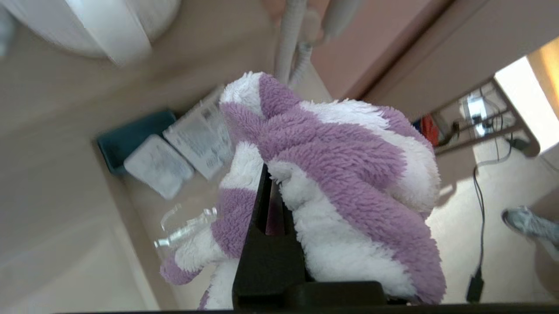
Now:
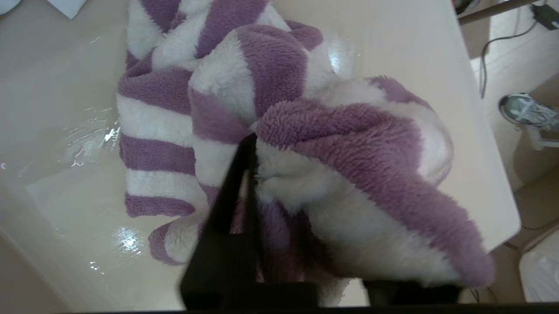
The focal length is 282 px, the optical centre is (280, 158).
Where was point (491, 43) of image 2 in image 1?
[478, 168]
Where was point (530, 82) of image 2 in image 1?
[526, 198]
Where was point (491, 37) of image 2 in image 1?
[477, 163]
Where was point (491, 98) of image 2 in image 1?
[493, 213]
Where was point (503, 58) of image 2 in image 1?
[494, 179]
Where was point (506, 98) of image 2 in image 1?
[507, 213]
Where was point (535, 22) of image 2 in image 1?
[511, 148]
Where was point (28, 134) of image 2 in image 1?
[184, 227]
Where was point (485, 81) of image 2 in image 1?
[482, 198]
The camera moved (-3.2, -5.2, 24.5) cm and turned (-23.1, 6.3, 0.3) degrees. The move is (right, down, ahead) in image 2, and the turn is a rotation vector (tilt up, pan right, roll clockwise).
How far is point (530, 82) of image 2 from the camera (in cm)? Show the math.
Same point in image 1: (526, 198)
Lens distortion: small
Corrected for the turn = (526, 198) rotated by (23.1, -6.3, -0.3) degrees = (481, 83)
Disparity in x = 481 - 530 = -49 px
Pixels from centre = 481 - 280 = 201 px
Depth = (focal length * move right - pixels from centre * move ahead) / disparity = (282 * (-3.2) - 201 * 24.5) / (-49) = (-902.4 - 4924.5) / (-49) = -5826.9 / (-49) = 118.9 cm
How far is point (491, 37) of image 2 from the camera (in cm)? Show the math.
Same point in image 1: (477, 163)
Lens distortion: small
Corrected for the turn = (477, 163) rotated by (23.1, -6.3, -0.3) degrees = (446, 46)
Disparity in x = 446 - 491 = -45 px
Pixels from centre = 446 - 280 = 166 px
Depth = (focal length * move right - pixels from centre * move ahead) / disparity = (282 * (-3.2) - 166 * 24.5) / (-45) = (-902.4 - 4067) / (-45) = -4969.4 / (-45) = 110.4 cm
